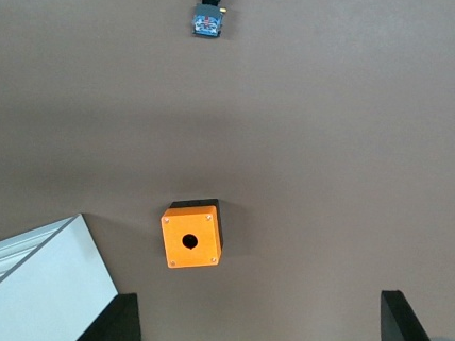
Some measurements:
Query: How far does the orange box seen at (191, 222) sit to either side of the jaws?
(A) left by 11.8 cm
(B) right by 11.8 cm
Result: (A) left by 11.8 cm
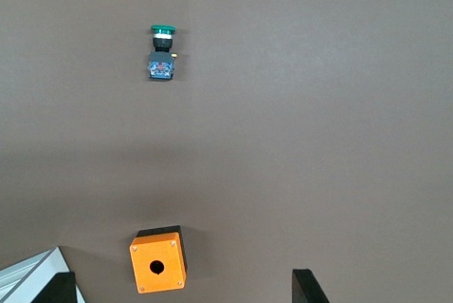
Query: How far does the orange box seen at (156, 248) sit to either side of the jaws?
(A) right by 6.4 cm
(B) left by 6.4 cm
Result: (B) left by 6.4 cm
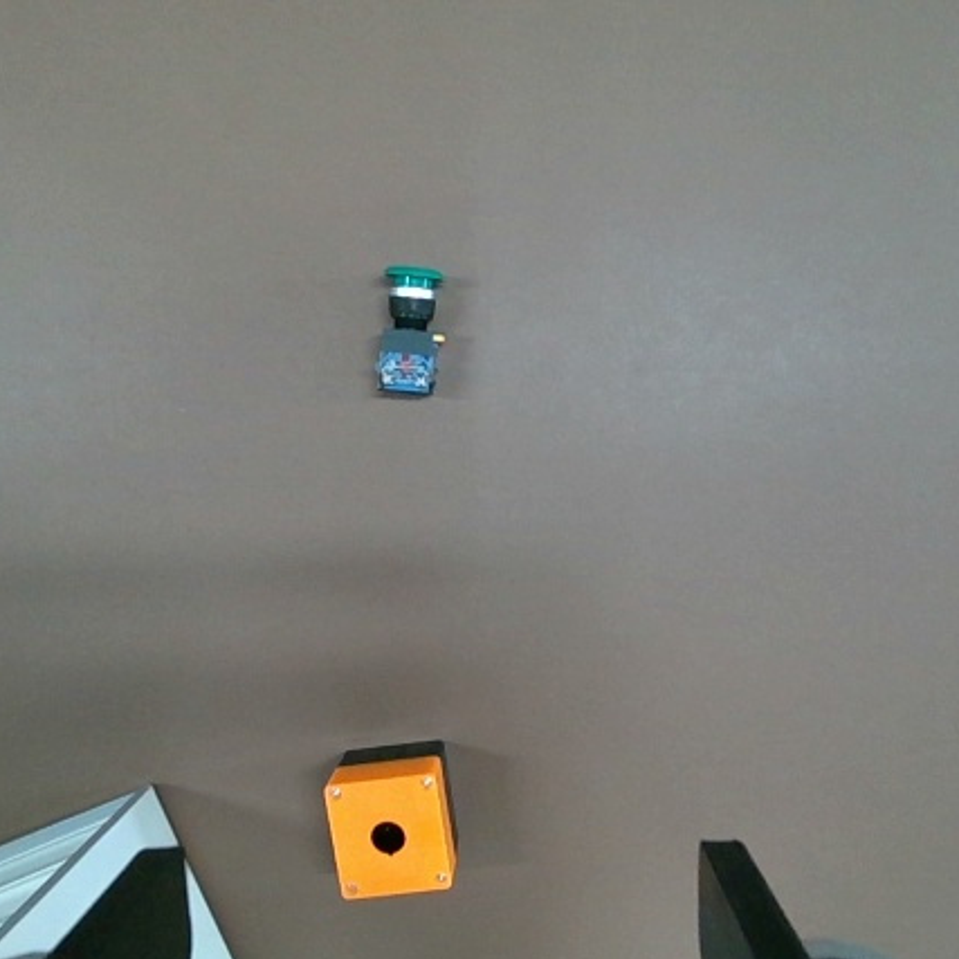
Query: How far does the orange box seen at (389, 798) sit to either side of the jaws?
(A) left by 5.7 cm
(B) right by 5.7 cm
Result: (A) left by 5.7 cm
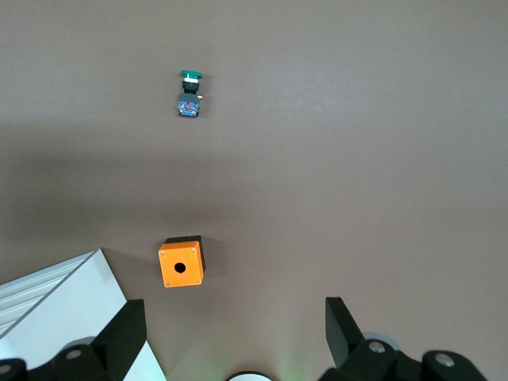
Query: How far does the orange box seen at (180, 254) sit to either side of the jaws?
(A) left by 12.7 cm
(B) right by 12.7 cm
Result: (A) left by 12.7 cm
